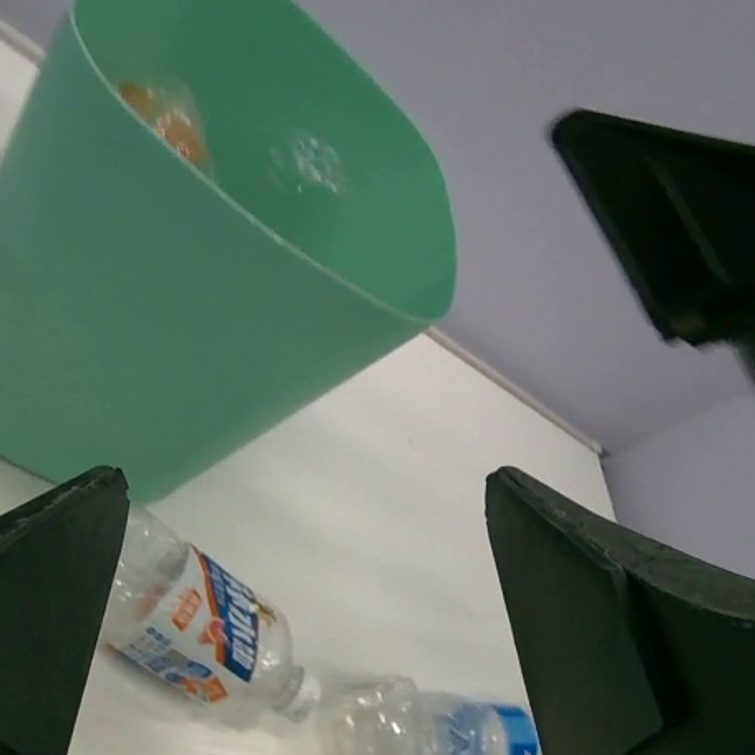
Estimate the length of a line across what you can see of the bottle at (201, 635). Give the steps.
Real span: about 7.0 cm
Edge pixels: (167, 682), (242, 581)
Apparent span = sqrt((242 - 167)^2 + (682 - 581)^2) = 126 px
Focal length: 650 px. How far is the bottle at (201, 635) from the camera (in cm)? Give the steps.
Distance = focal length * real span / apparent span = 650 * 7.0 / 126 = 36.1 cm
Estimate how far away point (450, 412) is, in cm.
78.9
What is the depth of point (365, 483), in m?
0.613
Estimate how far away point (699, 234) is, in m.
0.205
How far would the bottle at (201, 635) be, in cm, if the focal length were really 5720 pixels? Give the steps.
Distance = focal length * real span / apparent span = 5720 * 7.0 / 126 = 317.8 cm
